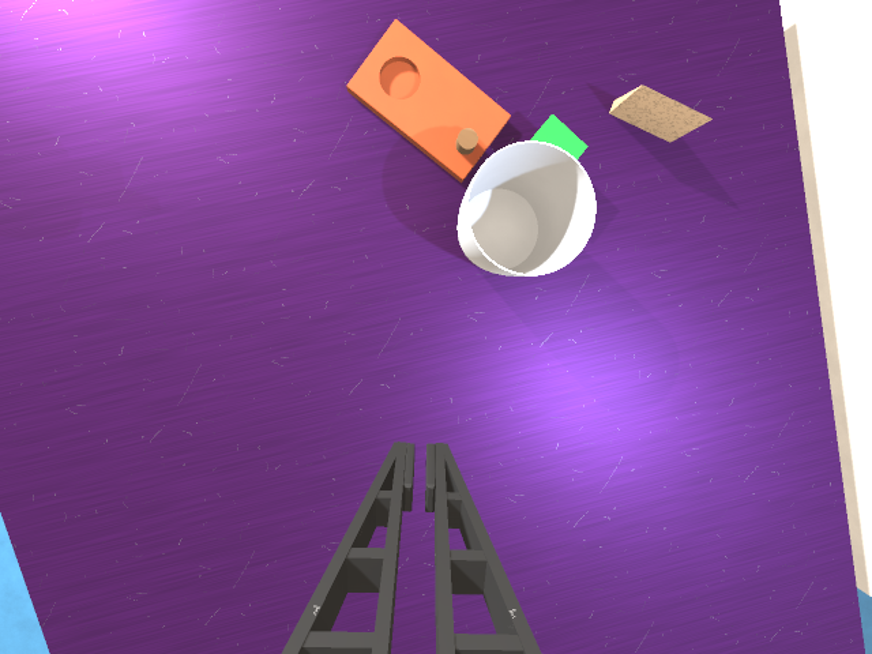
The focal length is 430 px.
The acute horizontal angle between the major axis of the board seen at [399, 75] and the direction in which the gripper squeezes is 35°.
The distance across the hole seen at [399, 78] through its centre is 3.3cm.
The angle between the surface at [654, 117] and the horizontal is 90°.
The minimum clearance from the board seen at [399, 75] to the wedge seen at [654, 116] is 8.8cm.
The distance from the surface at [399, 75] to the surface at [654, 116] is 21.0cm.
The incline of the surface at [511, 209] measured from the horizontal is 0°.
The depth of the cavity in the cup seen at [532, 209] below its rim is 9.4cm.
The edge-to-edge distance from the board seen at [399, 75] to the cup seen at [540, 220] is 1.4cm.
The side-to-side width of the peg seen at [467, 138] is 1.6cm.
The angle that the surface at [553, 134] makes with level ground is 0°.
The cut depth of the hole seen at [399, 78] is 0.7cm.
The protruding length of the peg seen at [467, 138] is 1.4cm.
